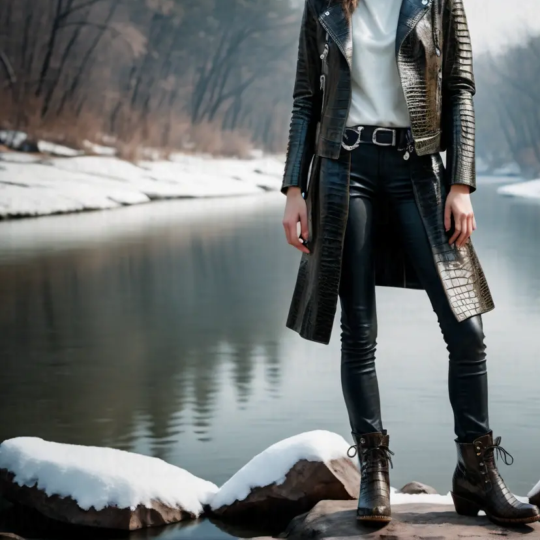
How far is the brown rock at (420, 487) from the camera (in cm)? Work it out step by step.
Edge pixels: (398, 491), (437, 491)
True span: about 12.1 cm
Apparent span = 437 - 398 = 39 px
Focal length: about 1060 px
Depth = focal length * true span / apparent span = 1060 * 12.1 / 39 = 328.9 cm
